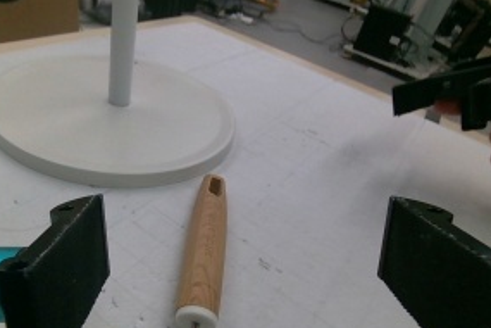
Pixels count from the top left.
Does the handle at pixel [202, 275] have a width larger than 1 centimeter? Yes
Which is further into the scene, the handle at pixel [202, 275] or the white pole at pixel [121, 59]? The white pole
